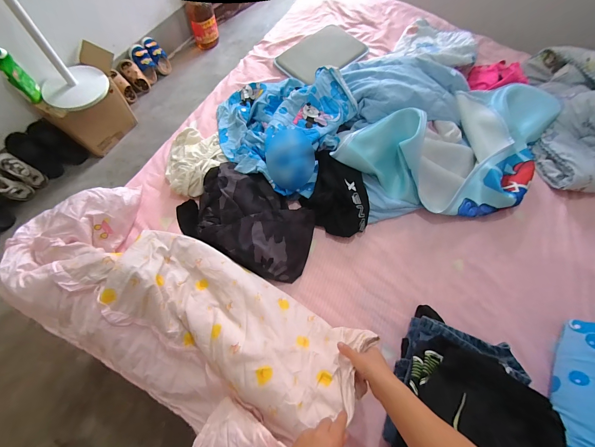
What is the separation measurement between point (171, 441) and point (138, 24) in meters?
2.197

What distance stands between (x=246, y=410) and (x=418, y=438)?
1.026 feet

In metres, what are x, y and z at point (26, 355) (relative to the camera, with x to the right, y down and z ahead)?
(-1.184, 0.575, 1.177)

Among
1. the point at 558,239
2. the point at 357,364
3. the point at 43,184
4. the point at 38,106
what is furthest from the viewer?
the point at 43,184

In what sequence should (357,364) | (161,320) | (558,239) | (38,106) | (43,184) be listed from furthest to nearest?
(43,184) > (38,106) > (558,239) > (161,320) > (357,364)

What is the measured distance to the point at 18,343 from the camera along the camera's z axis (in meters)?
1.187

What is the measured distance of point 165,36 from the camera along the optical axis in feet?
5.961

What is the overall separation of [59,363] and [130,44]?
1.760 meters

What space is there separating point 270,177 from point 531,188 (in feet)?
2.894

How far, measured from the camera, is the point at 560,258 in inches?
33.33

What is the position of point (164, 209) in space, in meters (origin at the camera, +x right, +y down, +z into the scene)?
(-0.413, -0.043, 0.836)

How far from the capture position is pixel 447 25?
4.142 feet

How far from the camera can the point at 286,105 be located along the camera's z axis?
92.2 cm

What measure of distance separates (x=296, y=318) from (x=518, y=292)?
27.05 inches

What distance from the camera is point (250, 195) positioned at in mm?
780

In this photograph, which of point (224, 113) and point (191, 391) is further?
point (224, 113)

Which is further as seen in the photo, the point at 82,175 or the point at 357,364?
the point at 82,175

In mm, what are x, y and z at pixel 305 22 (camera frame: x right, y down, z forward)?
(38, -944, 1266)

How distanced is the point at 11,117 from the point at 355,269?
5.790ft

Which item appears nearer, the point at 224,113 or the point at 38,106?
the point at 224,113

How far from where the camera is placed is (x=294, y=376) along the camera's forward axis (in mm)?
488

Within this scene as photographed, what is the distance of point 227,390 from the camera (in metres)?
0.567

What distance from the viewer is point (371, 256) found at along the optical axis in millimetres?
813
